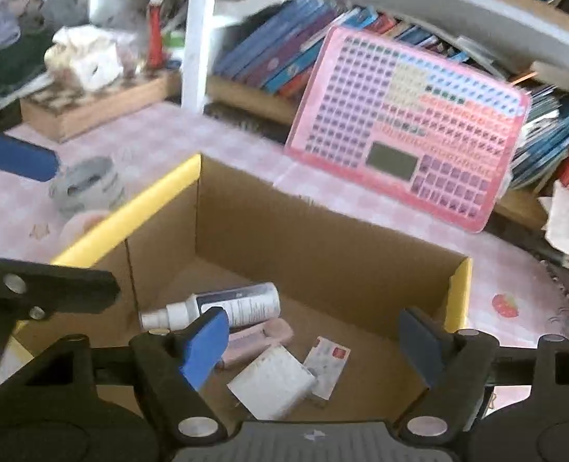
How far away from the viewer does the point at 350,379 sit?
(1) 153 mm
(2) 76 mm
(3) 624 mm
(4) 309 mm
(4) 309 mm
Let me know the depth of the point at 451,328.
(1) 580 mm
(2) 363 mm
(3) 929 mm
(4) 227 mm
(4) 227 mm
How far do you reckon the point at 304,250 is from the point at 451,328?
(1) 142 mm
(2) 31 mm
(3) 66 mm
(1) 142 mm
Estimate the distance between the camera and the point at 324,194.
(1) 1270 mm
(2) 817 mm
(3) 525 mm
(3) 525 mm
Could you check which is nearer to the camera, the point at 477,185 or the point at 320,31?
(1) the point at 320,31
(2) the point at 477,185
(2) the point at 477,185
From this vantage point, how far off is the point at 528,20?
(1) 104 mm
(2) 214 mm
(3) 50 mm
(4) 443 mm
(4) 443 mm
